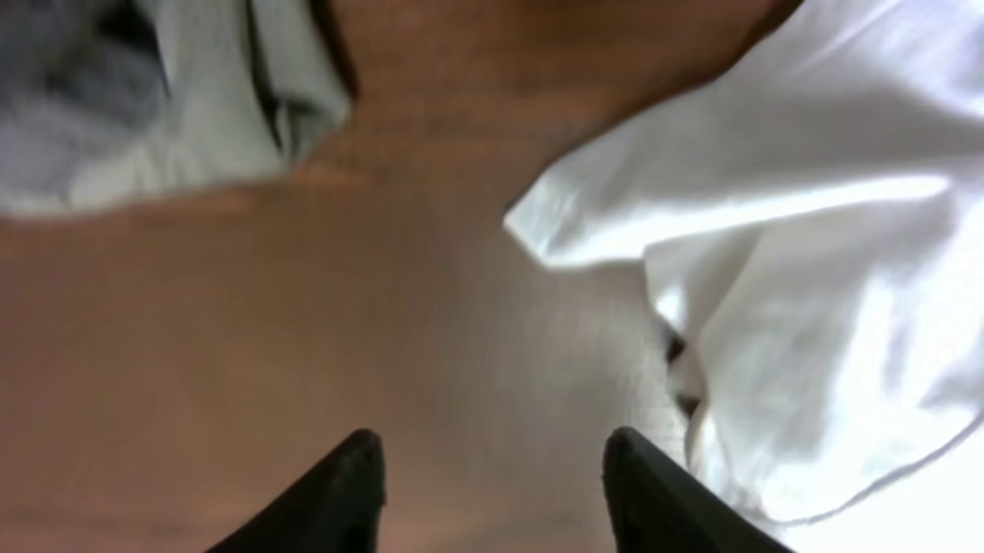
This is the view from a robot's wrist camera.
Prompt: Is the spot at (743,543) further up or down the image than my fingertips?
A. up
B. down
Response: B. down

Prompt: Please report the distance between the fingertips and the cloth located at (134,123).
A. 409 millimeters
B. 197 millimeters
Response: B. 197 millimeters

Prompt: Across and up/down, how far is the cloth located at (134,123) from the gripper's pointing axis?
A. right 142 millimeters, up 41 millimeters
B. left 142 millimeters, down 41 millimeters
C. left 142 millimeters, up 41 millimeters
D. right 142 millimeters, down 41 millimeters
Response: C. left 142 millimeters, up 41 millimeters

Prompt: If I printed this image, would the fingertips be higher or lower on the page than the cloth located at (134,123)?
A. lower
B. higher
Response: A. lower

